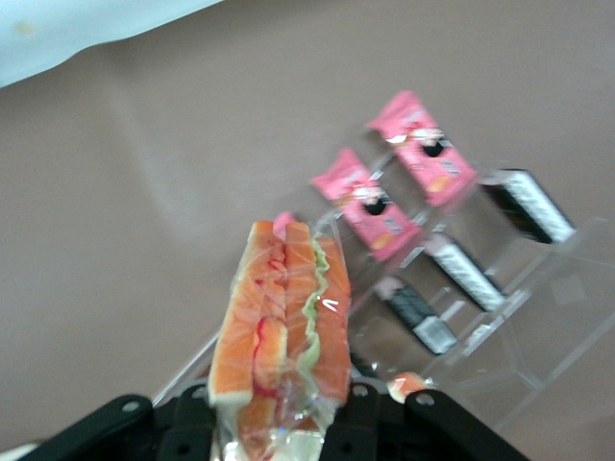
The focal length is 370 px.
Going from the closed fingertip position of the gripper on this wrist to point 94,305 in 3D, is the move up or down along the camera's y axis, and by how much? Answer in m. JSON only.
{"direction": "down", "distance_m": 0.046}

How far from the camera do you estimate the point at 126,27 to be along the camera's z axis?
45.2cm

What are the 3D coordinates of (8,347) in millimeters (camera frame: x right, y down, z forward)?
(-409, 157, 495)

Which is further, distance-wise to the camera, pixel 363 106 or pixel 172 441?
pixel 363 106

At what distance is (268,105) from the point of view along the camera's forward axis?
46.5 cm

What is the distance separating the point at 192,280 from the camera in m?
0.483

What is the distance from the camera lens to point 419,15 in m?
0.454

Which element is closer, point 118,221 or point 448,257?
point 448,257

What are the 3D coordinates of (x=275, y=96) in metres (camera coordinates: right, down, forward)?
(-0.046, -0.169, 0.464)

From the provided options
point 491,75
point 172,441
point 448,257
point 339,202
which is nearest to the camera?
point 172,441

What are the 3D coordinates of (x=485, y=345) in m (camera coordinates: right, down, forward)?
(0.227, 0.150, 0.481)

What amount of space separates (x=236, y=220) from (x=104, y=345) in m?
0.247

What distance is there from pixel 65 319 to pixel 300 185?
36.1 cm

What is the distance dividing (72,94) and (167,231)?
21.3 cm

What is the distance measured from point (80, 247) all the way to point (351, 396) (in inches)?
19.38

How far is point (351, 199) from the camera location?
405 millimetres

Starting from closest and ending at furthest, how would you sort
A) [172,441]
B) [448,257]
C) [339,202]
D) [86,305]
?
[172,441]
[448,257]
[339,202]
[86,305]

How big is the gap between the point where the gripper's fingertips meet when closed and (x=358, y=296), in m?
0.329

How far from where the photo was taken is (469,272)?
330 mm

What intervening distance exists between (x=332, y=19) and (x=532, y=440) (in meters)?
0.606

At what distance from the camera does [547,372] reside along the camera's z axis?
482 mm

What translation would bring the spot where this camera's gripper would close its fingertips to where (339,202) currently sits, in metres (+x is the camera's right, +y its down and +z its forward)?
(0.040, -0.085, 0.251)

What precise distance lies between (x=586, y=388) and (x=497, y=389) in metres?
0.117

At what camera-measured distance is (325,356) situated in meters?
0.125

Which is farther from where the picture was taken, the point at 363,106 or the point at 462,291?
the point at 363,106

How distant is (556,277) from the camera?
0.473m

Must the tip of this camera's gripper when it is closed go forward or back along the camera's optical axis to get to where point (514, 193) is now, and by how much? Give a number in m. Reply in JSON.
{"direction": "forward", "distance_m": 0.169}
